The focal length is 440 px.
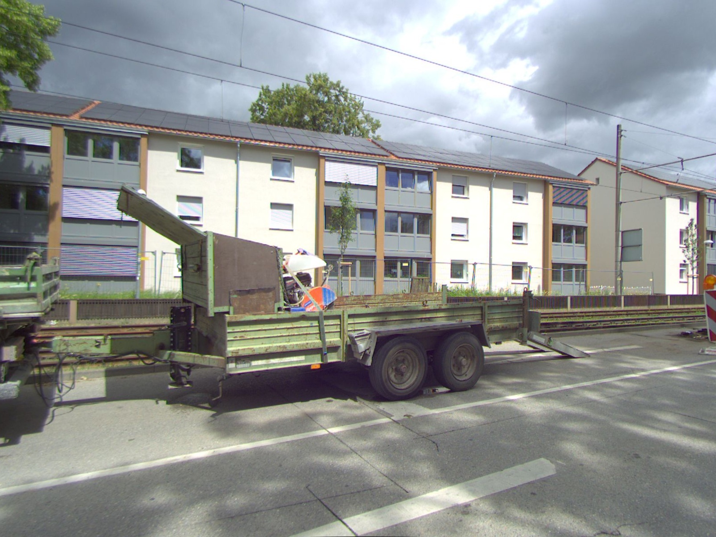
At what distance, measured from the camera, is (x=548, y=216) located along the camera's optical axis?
97.8 ft

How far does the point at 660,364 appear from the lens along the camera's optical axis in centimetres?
726

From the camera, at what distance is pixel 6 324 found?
401cm

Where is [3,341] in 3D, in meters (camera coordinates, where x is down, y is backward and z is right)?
(0.60, -3.79, -3.00)

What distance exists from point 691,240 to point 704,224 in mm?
1522

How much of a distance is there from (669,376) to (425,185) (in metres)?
21.9

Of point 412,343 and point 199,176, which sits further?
point 199,176

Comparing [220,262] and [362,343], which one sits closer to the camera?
[220,262]

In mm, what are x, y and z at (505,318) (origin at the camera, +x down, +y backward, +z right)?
(723, -6535, 2195)

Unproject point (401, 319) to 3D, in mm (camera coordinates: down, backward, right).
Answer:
(621, -5593, 558)

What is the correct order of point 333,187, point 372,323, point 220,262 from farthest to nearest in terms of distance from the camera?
point 333,187, point 372,323, point 220,262

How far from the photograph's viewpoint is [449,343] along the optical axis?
5.60m

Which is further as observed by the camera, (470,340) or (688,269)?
(688,269)

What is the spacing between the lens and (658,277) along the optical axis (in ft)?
110

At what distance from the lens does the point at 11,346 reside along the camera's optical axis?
12.3 ft

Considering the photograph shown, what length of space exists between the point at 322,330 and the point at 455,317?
2.00 metres

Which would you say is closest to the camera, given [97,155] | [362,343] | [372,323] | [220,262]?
[220,262]

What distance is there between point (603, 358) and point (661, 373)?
1.28 m

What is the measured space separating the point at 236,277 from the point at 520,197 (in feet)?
94.2

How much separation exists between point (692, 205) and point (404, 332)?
40529mm

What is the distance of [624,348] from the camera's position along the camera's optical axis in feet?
28.6

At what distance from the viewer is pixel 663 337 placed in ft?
33.8

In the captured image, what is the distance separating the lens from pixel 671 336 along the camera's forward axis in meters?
10.4
